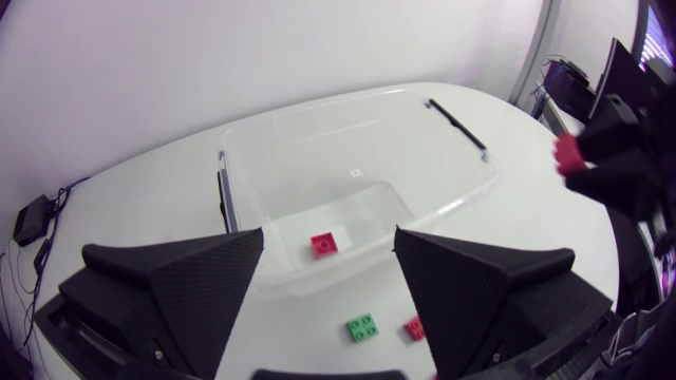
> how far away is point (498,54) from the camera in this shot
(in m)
Approx. 0.80 m
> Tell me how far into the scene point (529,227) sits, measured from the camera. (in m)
Approx. 0.36 m
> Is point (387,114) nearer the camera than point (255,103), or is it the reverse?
Point (387,114)
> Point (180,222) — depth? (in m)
Approx. 0.36 m
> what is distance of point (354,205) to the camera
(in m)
Approx. 0.40 m
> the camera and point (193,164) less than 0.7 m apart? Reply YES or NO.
YES
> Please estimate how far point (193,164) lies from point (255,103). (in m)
Approx. 0.22 m
